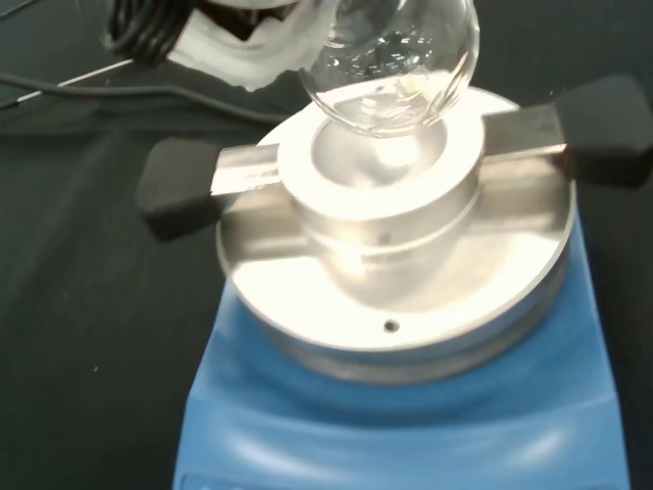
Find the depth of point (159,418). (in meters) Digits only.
0.312

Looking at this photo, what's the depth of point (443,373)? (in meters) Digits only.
0.229

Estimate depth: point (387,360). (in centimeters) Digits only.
22.1

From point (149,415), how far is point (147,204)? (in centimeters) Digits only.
12.8

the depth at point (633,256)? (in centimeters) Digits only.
32.2

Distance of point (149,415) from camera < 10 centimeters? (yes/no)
No.

